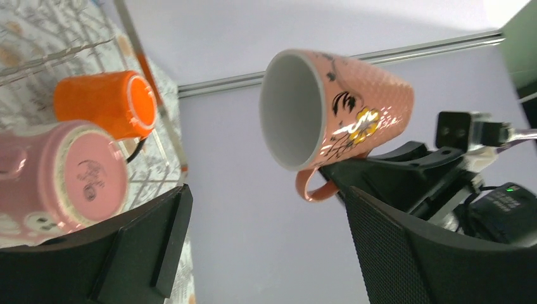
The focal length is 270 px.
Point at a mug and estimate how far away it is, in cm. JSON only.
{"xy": [336, 104], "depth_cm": 15.5}
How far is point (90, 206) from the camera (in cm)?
19.0
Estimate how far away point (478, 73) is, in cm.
77.9
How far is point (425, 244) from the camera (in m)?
0.071
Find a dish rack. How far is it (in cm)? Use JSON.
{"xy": [62, 41], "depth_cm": 37.7}
